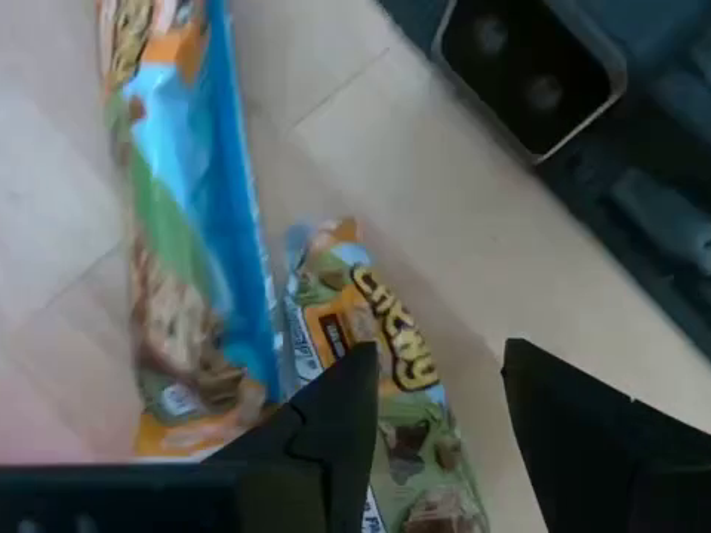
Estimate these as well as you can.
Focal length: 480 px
Tell me how far into the scene the brown-gold granola bar located at (390, 369) sits, measured from the camera. Roughly is fine. Tell me briefly. Roughly 12 cm from the viewpoint.
Tell me the distance between the camera and the spot at pixel (144, 437). Roughly is fine. Tell me briefly. About 11 cm from the camera.
Where along the depth axis is the bright blue bar located at (190, 222), counting from the camera? Roughly is fine. Tell me briefly. Close to 11 cm.
Which has the larger distance to the camera, the spot at pixel (18, 136) or the spot at pixel (513, 399)? Answer in a sentence. The spot at pixel (18, 136) is deeper.
Please verify whether the lens is less than 6 cm from the spot at pixel (307, 31). no
Camera-to-spot at pixel (397, 126) range? Roughly is fine. Tell me briefly. Depth: 14 cm.
Please report the distance between the lens and the spot at pixel (708, 381). Roughly is fine. Tell me briefly. 14 cm from the camera.
